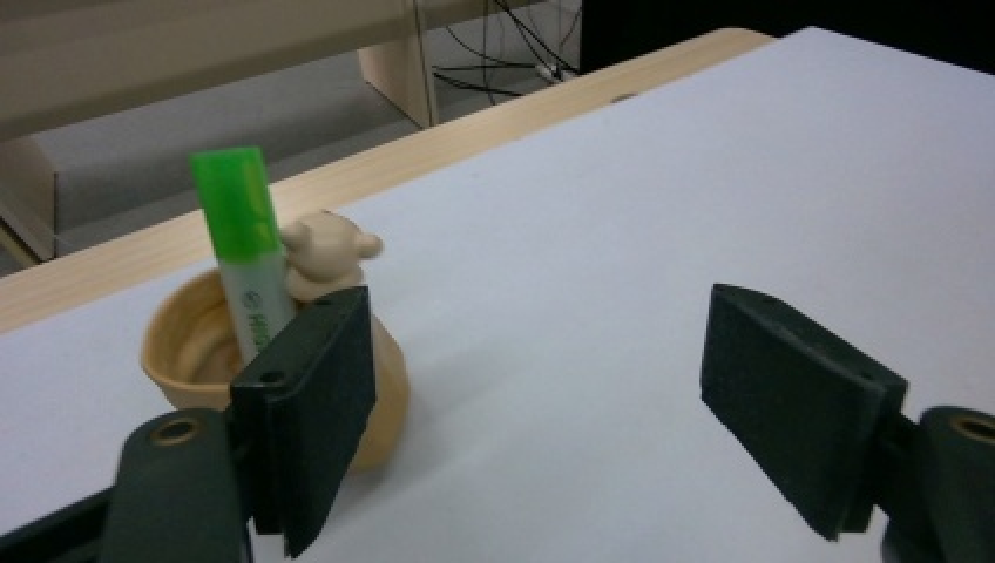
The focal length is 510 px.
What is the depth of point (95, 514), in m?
0.059
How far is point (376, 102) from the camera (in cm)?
204.3
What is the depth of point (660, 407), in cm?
23.9
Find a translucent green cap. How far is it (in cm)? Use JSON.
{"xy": [228, 170], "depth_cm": 17.3}
